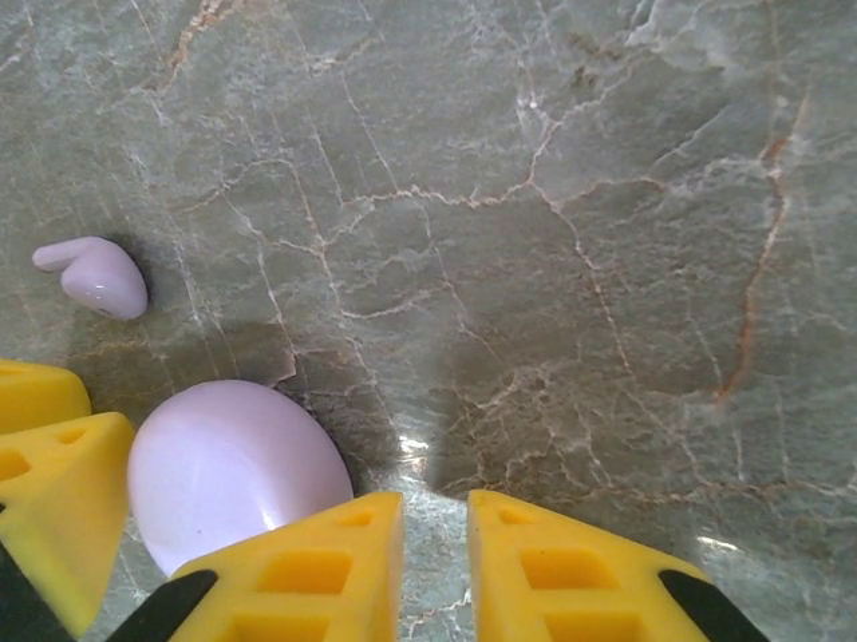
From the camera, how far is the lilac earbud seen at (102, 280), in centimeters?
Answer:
About 10.6 centimeters.
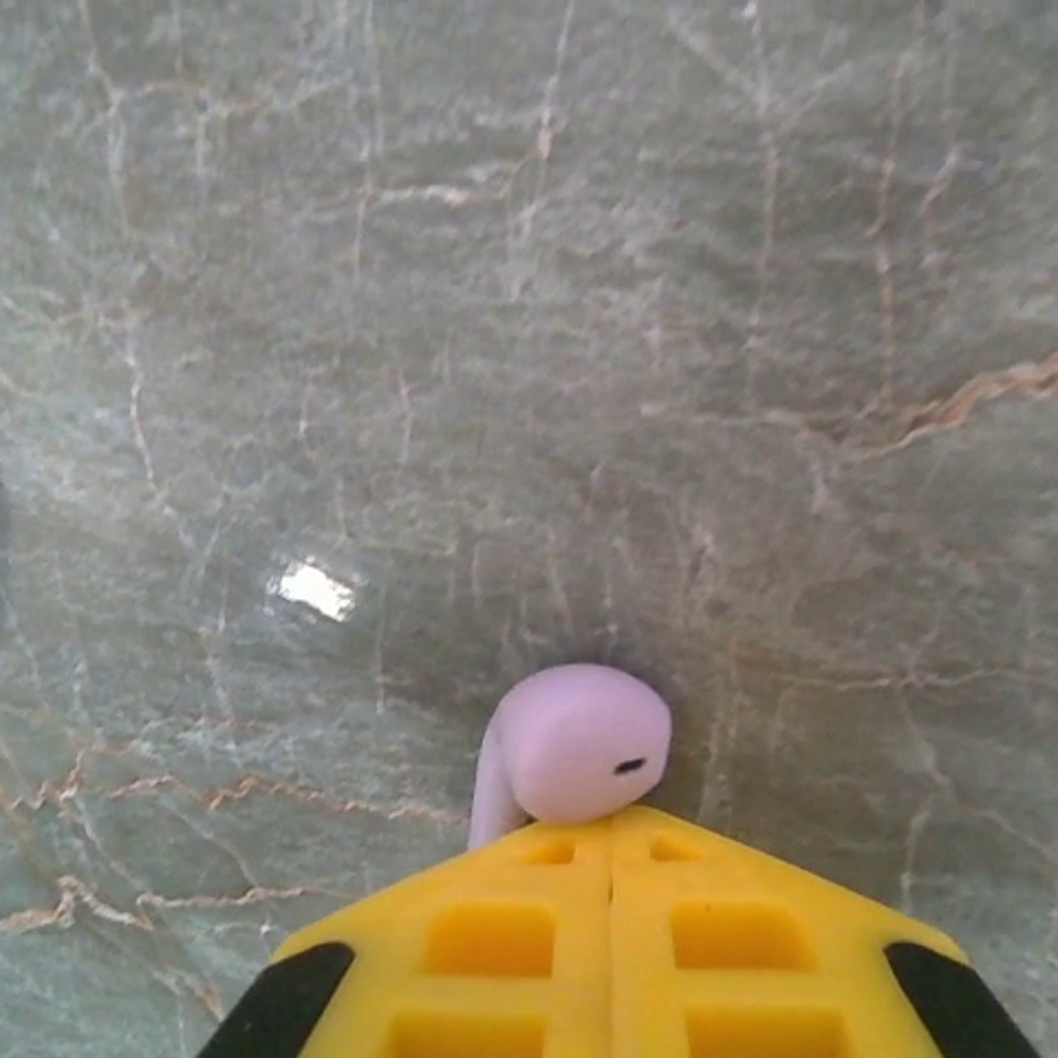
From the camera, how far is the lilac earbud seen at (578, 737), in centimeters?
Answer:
About 8.1 centimeters.
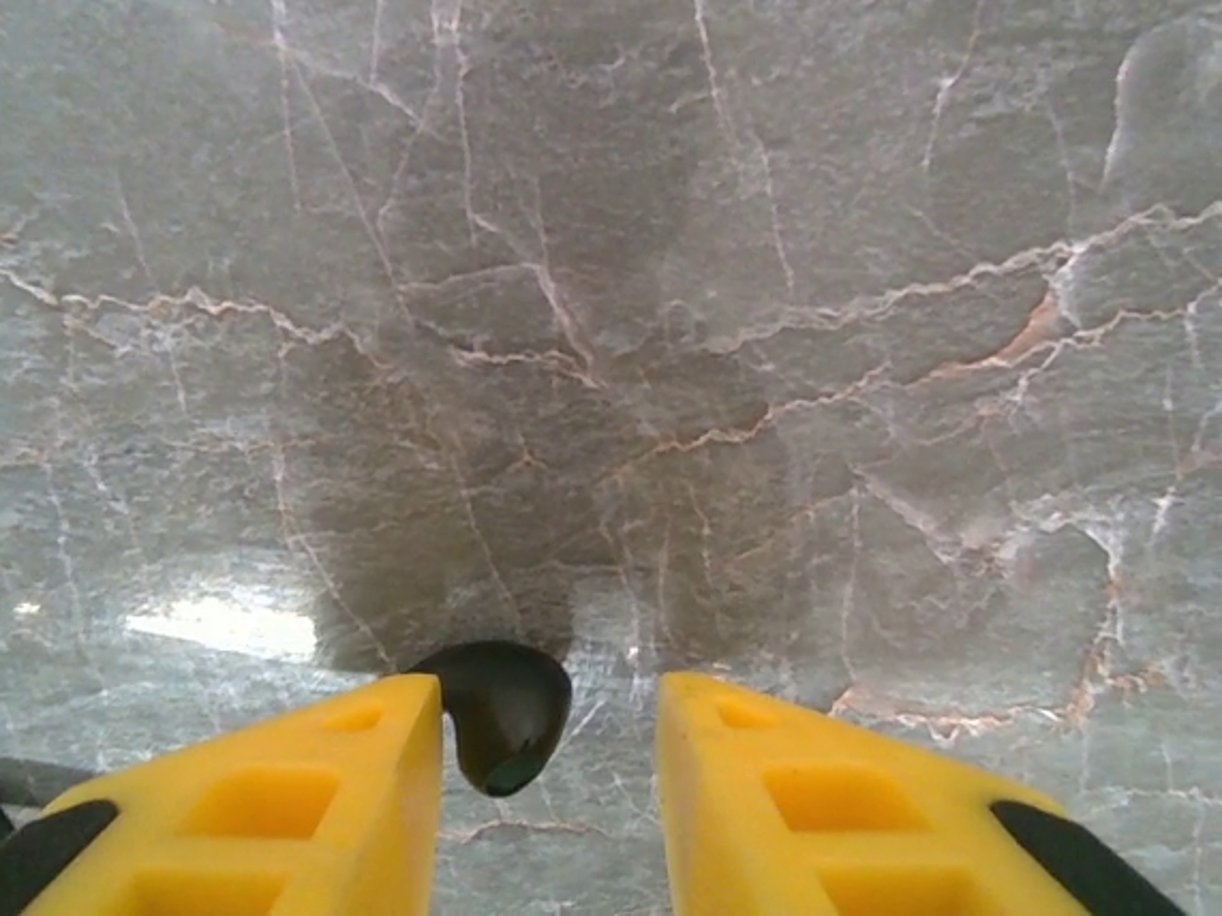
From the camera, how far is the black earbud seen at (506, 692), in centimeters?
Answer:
About 9.5 centimeters.
